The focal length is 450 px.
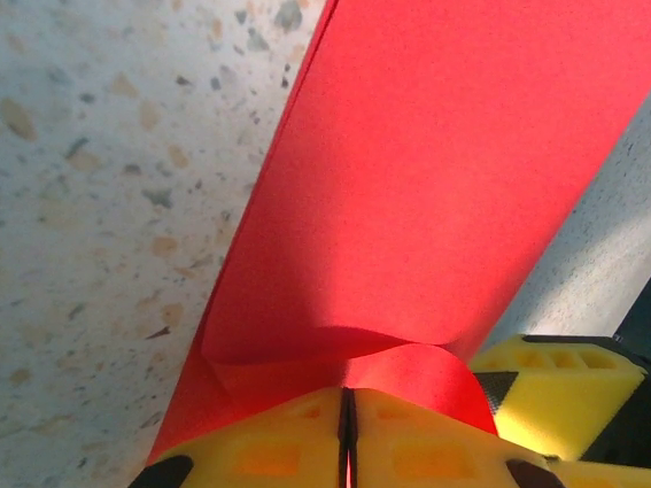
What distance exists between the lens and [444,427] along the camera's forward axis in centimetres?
7.0

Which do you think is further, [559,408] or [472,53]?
[559,408]

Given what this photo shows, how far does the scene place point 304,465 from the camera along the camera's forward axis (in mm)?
61

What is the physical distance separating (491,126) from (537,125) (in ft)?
0.058

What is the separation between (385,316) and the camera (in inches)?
3.58

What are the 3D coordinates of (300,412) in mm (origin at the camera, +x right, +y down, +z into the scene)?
(-4, 29, 76)

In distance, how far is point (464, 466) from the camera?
2.42 inches

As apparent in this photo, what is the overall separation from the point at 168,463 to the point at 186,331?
0.018 metres

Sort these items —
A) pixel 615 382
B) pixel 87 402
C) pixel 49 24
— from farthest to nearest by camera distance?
1. pixel 615 382
2. pixel 87 402
3. pixel 49 24

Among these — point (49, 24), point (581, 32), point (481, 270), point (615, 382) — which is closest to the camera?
point (49, 24)

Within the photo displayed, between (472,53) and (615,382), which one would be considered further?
(615,382)

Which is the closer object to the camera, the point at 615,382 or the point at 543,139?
the point at 543,139

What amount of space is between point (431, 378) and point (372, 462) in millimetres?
58

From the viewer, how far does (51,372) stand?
0.055 metres

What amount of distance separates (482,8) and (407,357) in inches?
2.89

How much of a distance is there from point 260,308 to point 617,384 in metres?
0.133

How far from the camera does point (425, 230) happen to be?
84 millimetres

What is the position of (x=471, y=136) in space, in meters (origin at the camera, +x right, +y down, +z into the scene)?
(0.026, -0.019, 0.079)

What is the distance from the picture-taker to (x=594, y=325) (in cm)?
37.5

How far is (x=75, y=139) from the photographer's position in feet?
0.143

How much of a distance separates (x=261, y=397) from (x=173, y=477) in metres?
0.022

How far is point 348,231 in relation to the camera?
0.072 meters

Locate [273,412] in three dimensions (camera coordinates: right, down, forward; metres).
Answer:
(-0.009, 0.029, 0.076)
